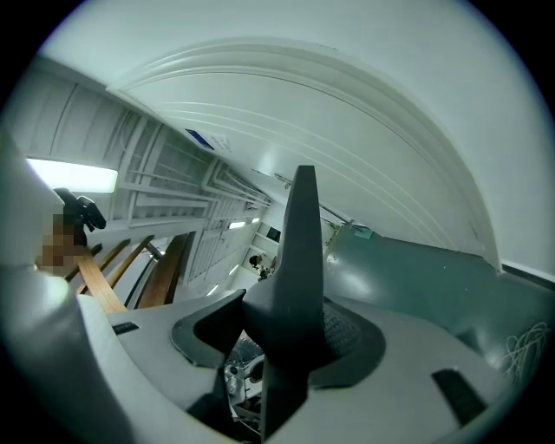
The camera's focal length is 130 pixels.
> Is the spot at pixel column 254, row 247 less than 350 centimetres away from where the picture was taken? Return a boolean.
false
> Is the spot at pixel column 199, row 162 less than 300 centimetres away from where the picture was taken? Return a boolean.
true
> Is the spot at pixel column 325, row 109 less than 10 centimetres away from where the picture was taken? Return a boolean.
false
